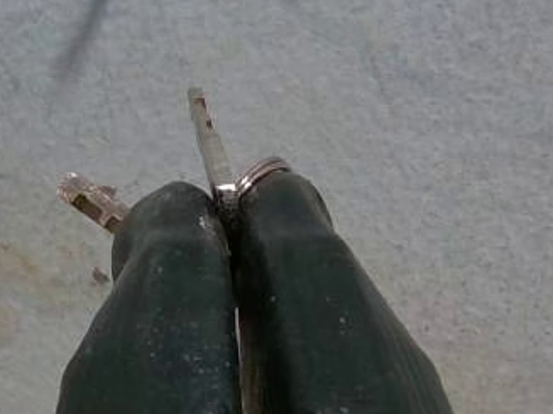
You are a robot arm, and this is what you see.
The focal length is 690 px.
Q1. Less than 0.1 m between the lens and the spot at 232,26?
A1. No

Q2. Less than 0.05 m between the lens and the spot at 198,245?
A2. No

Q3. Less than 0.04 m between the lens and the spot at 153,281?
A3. No

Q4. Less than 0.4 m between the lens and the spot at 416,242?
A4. Yes

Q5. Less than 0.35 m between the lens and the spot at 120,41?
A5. Yes

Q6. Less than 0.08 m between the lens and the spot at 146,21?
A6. No

